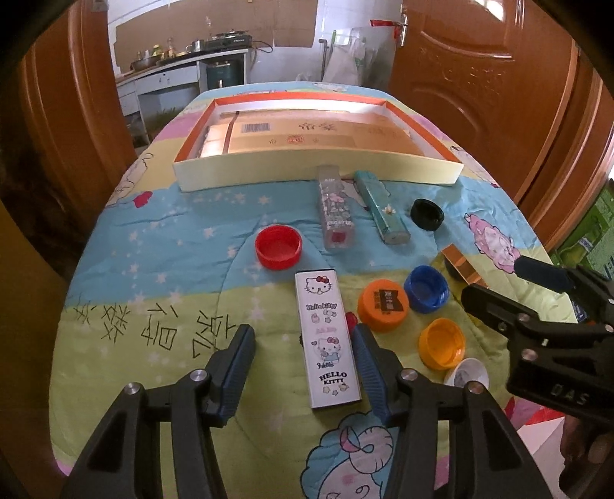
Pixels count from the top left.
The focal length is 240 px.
1. Toward the white Hello Kitty box located at <328, 342>, does the teal box located at <386, 213> need to move up or down in the image?
Down.
2. Is the white Hello Kitty box located at <328, 342> too wide for fingers limited to a 40 millimetres opening? (Y/N)
N.
3. i need to know: does the teal box located at <386, 213> go farther from the camera or closer to the camera when it's moved to the white Hello Kitty box located at <328, 342>?
Closer.
